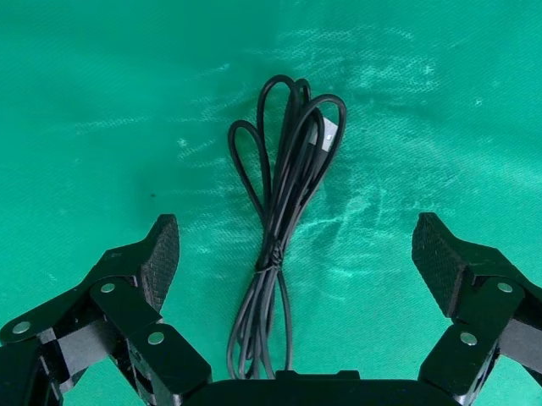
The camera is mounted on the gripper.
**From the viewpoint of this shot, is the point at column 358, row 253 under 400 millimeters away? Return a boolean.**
true

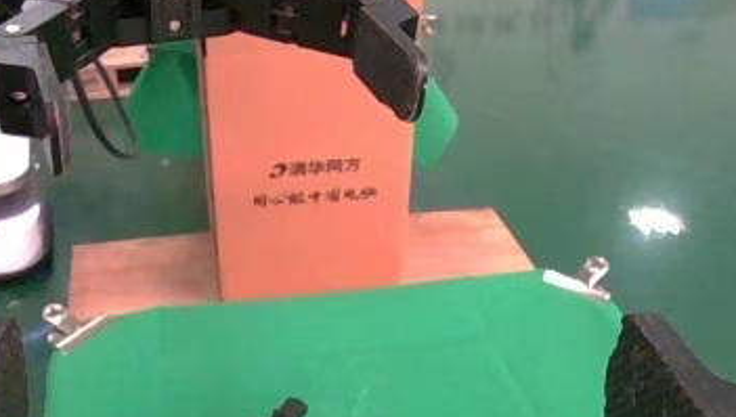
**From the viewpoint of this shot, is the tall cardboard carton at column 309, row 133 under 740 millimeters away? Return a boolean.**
false

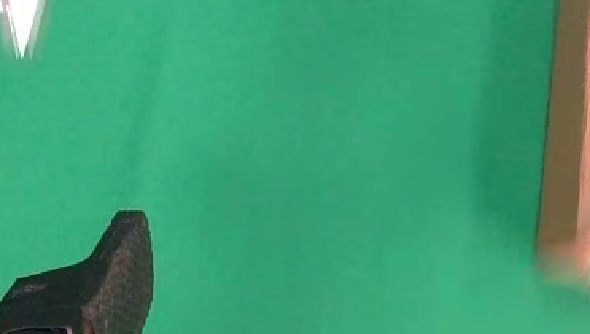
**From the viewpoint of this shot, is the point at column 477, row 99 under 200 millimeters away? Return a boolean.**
false

